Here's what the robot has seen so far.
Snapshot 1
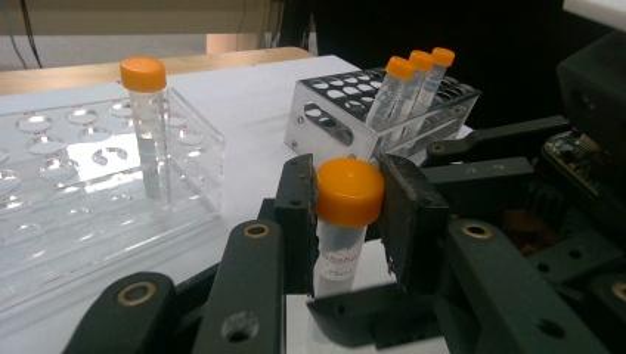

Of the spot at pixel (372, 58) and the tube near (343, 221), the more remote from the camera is the spot at pixel (372, 58).
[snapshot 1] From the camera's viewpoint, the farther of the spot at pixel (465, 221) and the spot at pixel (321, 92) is the spot at pixel (321, 92).
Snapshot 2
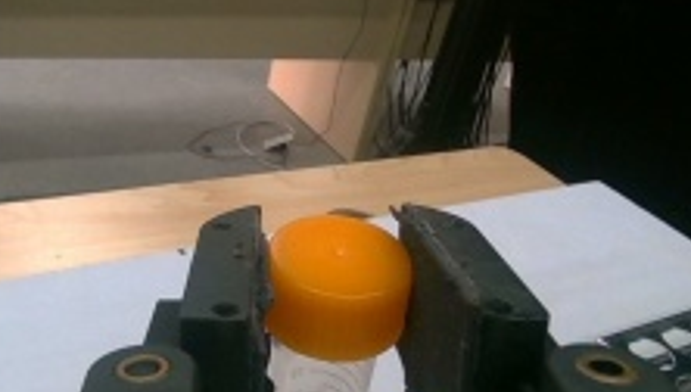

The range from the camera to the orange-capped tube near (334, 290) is 9 centimetres.
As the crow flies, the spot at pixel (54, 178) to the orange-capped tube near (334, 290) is 168 centimetres.
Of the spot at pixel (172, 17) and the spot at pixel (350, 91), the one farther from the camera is the spot at pixel (350, 91).
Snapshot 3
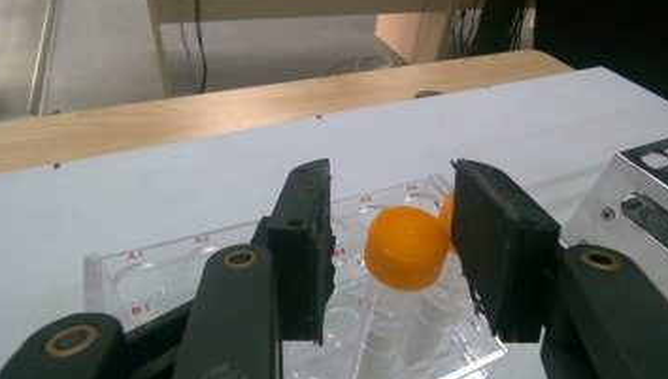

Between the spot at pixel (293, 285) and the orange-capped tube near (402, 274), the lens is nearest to the spot at pixel (293, 285).
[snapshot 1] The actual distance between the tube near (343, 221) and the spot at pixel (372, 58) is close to 131 centimetres.
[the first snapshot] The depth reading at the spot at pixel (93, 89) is 35 centimetres.
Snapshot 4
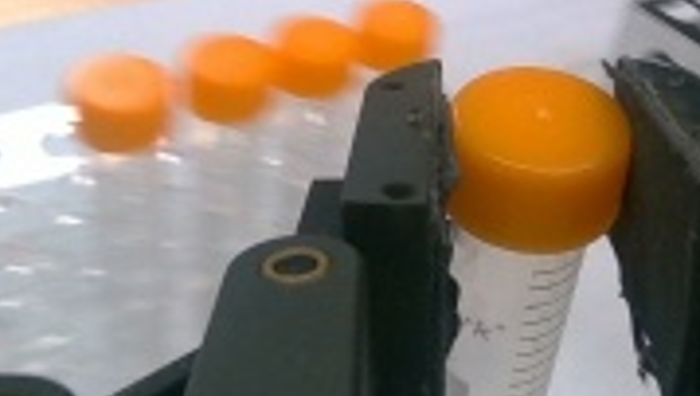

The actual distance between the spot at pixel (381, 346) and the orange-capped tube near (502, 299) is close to 3 centimetres.
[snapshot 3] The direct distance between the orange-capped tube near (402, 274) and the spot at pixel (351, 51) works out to 213 centimetres.
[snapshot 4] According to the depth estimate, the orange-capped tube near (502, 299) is 11 centimetres from the camera.
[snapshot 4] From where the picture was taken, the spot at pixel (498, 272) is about 10 centimetres away.
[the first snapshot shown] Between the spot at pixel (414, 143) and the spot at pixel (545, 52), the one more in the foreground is the spot at pixel (414, 143).
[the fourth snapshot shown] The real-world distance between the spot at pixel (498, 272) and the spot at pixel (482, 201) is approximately 1 centimetre.
